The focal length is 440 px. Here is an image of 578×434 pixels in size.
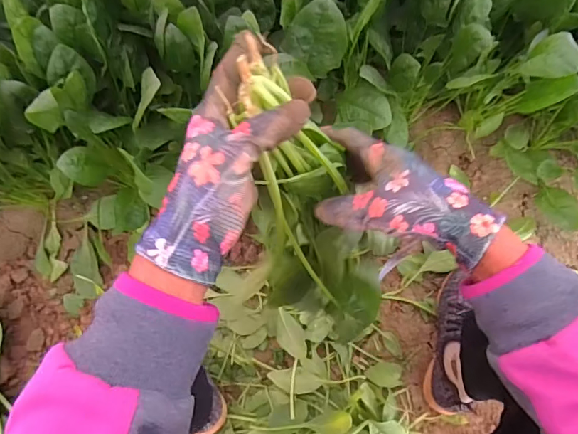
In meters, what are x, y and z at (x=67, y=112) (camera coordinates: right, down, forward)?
(-0.299, -0.140, 0.604)

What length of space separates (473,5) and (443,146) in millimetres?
277

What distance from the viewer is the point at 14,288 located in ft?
2.671

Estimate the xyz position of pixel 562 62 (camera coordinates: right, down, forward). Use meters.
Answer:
(0.348, -0.196, 0.561)

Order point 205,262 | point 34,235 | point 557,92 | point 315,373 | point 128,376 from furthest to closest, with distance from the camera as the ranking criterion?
1. point 34,235
2. point 315,373
3. point 557,92
4. point 205,262
5. point 128,376

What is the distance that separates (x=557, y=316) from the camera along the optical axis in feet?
0.939

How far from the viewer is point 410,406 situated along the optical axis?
74.5cm

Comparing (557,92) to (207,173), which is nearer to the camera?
(207,173)

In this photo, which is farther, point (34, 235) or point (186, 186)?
point (34, 235)

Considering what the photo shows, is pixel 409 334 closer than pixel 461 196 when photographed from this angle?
No

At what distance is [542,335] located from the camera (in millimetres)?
291

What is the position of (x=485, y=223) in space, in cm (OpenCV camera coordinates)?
(13.4, 0.5, 30.1)

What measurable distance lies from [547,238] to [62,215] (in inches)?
35.99

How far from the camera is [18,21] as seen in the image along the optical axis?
0.531 metres

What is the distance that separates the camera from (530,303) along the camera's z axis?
293mm

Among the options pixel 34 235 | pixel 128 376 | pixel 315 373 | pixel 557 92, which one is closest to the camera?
pixel 128 376

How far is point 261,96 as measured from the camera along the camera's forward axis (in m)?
0.289

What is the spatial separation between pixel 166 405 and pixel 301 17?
538 millimetres

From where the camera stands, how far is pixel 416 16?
2.419 feet

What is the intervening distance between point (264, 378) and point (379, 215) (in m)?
0.519

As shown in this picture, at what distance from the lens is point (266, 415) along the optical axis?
72.4 cm

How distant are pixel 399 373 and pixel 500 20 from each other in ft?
1.987

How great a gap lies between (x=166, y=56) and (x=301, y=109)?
16.14 inches
